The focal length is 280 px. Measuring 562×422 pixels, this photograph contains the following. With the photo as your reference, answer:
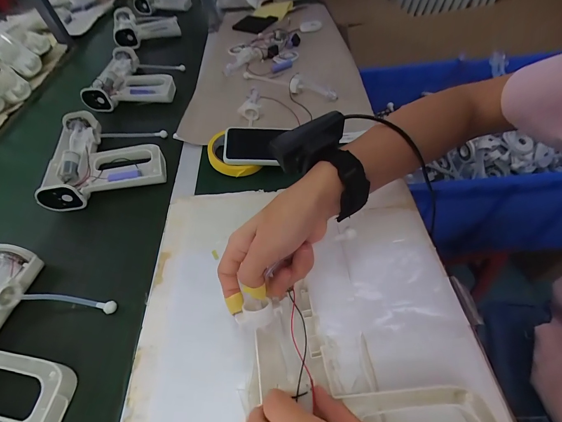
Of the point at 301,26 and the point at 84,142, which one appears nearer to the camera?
the point at 84,142

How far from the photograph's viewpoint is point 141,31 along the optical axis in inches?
37.73

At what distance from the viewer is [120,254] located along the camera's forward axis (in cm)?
41.1

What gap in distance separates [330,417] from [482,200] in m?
0.435

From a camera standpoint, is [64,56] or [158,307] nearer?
[158,307]

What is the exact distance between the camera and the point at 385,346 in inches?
11.06

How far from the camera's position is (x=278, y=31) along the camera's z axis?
2.672 feet

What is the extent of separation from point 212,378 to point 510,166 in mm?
660

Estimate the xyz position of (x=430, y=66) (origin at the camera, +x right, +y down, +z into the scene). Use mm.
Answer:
(379, -366, 720)

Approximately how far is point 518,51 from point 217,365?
1.080m

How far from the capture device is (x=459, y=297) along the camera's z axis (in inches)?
12.14

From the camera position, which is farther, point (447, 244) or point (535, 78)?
point (447, 244)

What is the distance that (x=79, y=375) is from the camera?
0.301 meters

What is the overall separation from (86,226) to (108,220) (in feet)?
0.104

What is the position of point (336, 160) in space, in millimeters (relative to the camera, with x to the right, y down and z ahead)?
(47, -43, 244)

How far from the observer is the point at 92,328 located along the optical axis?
32.9 centimetres

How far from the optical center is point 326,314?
0.305m

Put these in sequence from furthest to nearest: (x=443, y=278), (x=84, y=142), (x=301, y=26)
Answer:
(x=301, y=26), (x=84, y=142), (x=443, y=278)

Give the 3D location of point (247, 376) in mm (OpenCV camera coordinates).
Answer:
(-32, 159, 272)

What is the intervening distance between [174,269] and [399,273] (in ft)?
0.884

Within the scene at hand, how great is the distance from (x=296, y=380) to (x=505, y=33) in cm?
101.6

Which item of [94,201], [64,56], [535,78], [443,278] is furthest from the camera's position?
[64,56]

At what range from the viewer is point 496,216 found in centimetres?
51.1
